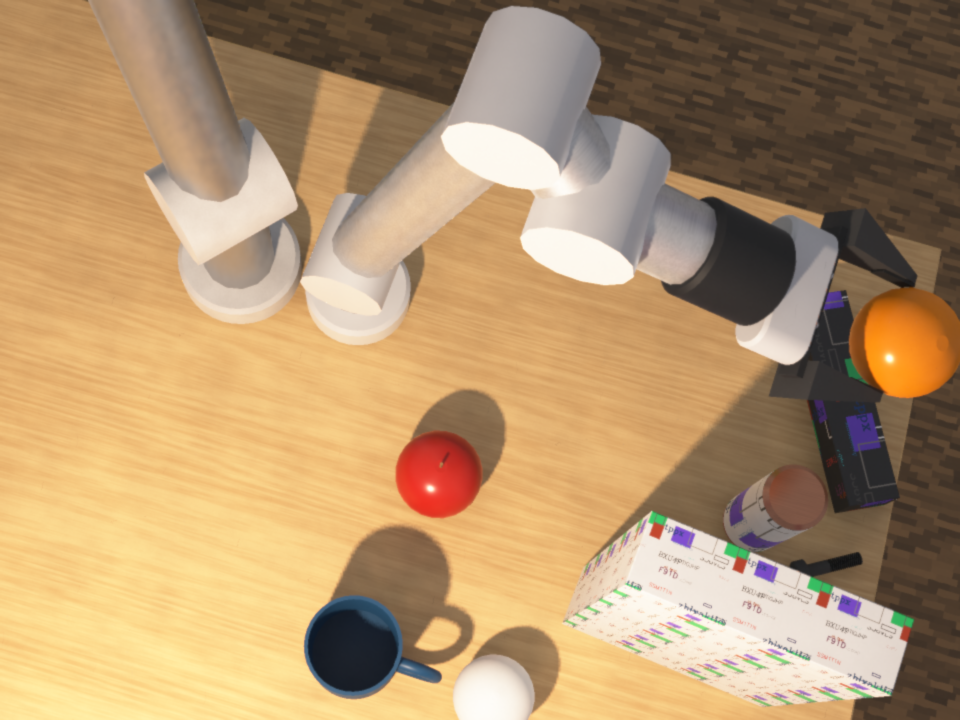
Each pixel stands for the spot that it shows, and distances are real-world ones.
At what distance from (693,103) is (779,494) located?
136.1cm

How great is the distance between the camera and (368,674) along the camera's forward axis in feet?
3.692

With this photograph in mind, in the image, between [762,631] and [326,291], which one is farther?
[326,291]

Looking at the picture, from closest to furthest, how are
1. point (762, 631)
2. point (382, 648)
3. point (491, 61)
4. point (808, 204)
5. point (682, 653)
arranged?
point (491, 61) < point (762, 631) < point (682, 653) < point (382, 648) < point (808, 204)

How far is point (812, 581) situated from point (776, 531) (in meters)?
0.202

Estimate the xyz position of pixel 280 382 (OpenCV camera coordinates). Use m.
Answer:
(-0.177, 0.020, 1.192)

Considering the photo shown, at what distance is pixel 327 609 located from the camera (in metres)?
1.060

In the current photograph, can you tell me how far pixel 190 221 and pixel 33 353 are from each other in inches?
10.61

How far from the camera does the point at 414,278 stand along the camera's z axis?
4.029 feet

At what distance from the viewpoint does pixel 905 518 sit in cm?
213.0

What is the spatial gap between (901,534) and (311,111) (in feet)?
4.245

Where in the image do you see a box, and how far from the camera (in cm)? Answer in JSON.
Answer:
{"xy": [848, 423], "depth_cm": 118.1}

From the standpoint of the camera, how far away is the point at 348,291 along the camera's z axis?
3.555 ft

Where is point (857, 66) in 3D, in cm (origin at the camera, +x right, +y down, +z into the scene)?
(65.9, -51.2, 234.6)

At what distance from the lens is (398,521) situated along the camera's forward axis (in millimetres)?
1166

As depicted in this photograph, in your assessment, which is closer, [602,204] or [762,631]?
[602,204]

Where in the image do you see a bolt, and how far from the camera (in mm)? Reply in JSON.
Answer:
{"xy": [827, 564], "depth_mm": 1168}

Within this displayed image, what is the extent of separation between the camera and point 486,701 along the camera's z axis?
1067 mm

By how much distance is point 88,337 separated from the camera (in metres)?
1.189
